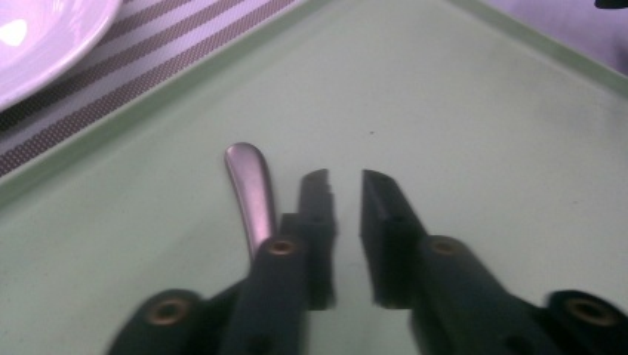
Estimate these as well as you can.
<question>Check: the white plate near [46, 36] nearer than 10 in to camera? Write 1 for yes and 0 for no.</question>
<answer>1</answer>
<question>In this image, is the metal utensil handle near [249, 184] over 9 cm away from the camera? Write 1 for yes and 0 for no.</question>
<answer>1</answer>
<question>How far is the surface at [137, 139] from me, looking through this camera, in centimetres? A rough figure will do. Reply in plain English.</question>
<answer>The z-distance from the camera to the surface at [137, 139] is 15 cm.</answer>
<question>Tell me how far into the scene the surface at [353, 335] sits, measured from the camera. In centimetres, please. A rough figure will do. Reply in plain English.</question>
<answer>From the viewpoint of this photo, the surface at [353, 335] is 13 cm away.</answer>
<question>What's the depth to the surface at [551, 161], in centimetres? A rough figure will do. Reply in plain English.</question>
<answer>The range from the camera to the surface at [551, 161] is 20 cm.</answer>
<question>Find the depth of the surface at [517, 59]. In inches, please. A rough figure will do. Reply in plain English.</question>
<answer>From where the picture was taken, the surface at [517, 59] is about 10 in away.</answer>
